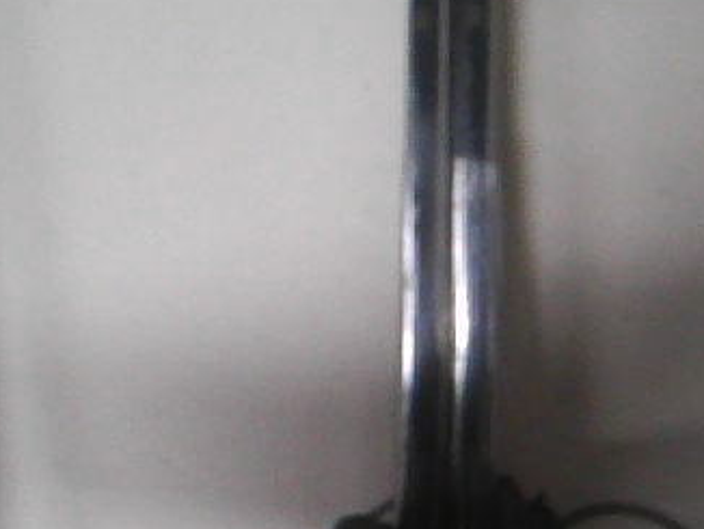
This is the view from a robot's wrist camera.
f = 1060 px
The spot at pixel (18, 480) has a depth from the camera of 5.5in.
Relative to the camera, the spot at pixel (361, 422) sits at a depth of 5.0in.
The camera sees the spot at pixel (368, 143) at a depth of 4.7in.
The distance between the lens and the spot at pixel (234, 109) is 4.9in.
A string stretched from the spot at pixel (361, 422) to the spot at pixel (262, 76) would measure 1.7in.
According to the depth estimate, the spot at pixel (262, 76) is 4.8in from the camera.
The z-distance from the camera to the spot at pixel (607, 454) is 4.8in.
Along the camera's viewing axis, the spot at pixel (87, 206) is 5.1in out.
